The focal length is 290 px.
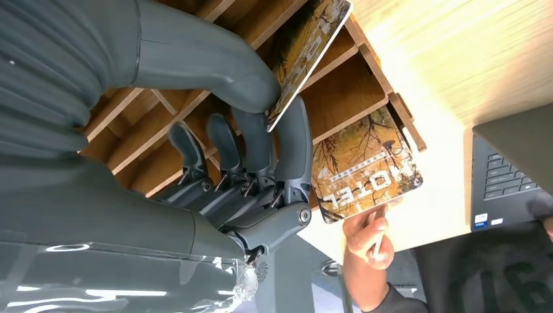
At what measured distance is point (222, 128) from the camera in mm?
175
